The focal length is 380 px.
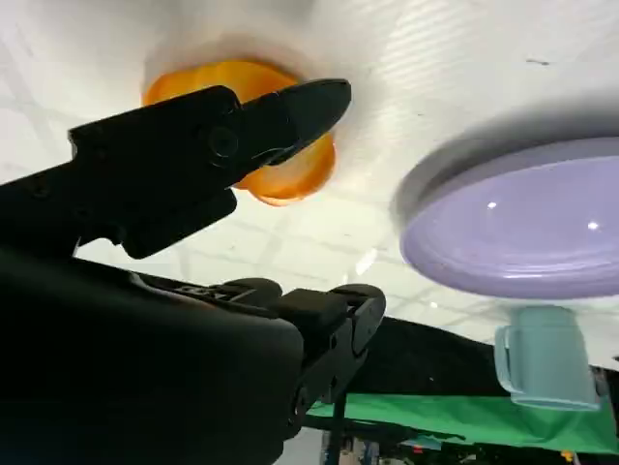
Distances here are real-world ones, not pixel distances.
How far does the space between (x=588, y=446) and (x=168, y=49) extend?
1.214m

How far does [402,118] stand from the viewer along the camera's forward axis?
19.4cm

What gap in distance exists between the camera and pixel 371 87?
18.0 cm

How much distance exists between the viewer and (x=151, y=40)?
0.178 meters

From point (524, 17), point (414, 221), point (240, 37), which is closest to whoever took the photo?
point (524, 17)

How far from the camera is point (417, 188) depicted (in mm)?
246

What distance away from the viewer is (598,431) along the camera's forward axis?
0.908m

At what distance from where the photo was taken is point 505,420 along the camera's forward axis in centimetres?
88.9

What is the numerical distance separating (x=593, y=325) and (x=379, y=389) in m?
0.503

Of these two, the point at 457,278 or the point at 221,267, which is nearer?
the point at 457,278

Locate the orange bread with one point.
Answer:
(290, 175)

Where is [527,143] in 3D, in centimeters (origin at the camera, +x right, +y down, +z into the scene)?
(11.3, -4.8, 19.5)

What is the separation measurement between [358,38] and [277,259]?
0.860 feet

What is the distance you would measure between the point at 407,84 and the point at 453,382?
881mm

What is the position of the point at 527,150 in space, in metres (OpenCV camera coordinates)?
(0.105, -0.041, 0.181)

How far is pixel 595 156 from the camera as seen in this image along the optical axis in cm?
15.7

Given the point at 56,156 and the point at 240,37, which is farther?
the point at 56,156

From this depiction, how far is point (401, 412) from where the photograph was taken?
2.818ft
